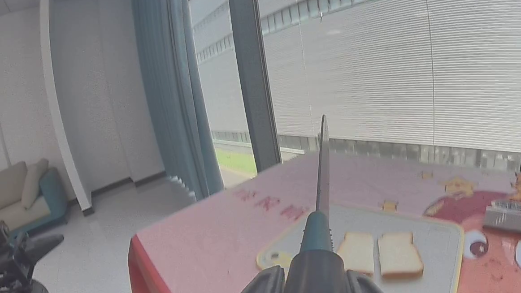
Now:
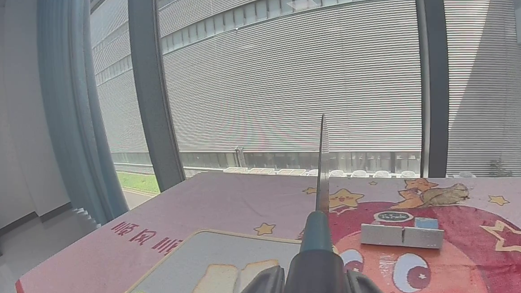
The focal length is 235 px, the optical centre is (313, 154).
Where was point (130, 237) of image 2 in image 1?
[254, 203]
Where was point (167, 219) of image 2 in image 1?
[288, 189]
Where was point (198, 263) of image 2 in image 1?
[331, 230]
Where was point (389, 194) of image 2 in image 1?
[502, 185]
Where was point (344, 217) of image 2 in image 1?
[462, 202]
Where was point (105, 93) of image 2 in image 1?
[204, 74]
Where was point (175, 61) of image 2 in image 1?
[275, 45]
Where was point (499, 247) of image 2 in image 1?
out of view
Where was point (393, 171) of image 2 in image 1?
[493, 165]
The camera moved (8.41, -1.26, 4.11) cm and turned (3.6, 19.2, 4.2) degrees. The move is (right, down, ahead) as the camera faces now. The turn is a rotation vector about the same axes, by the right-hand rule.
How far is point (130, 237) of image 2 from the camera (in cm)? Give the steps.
In image 1: (254, 203)
Lens distortion: too large to triangulate
Depth by eye ≈ 36.9 cm
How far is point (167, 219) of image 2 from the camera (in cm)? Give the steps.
In image 1: (288, 189)
Lens distortion: too large to triangulate
Depth by eye ≈ 43.1 cm
